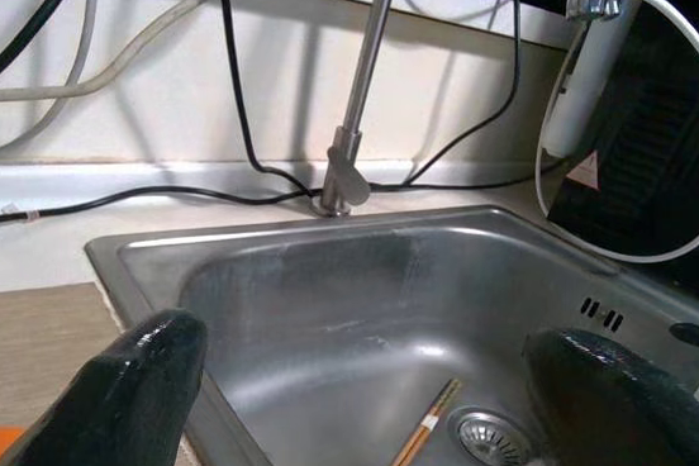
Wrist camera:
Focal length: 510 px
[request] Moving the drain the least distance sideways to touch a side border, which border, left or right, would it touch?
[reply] right
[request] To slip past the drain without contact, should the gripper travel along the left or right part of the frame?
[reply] left
